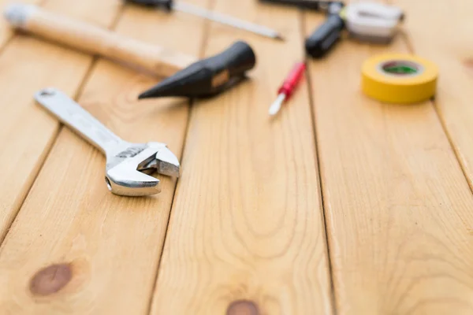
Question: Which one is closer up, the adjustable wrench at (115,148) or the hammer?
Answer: The adjustable wrench is closer.

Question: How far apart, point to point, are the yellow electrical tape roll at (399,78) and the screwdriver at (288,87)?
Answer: It comes to 97 mm.

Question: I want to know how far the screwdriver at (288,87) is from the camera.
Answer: It's roughly 809 mm from the lens.

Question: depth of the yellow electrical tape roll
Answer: The yellow electrical tape roll sits about 795 mm away.

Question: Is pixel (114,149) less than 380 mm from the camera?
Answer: No.

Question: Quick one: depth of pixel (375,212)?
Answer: Roughly 668 mm from the viewpoint.

